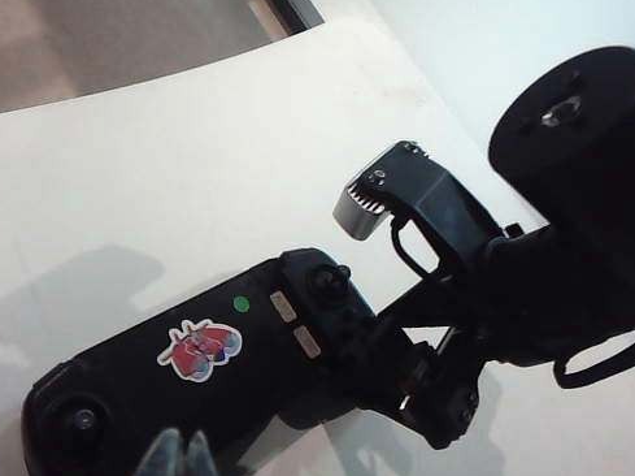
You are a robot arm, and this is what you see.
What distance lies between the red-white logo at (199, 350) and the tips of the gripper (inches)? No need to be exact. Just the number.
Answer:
9
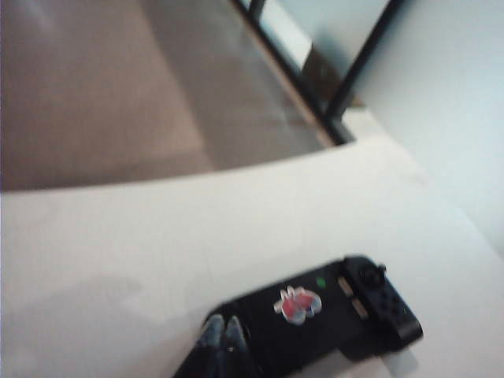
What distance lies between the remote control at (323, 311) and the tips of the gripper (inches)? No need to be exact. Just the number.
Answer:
11
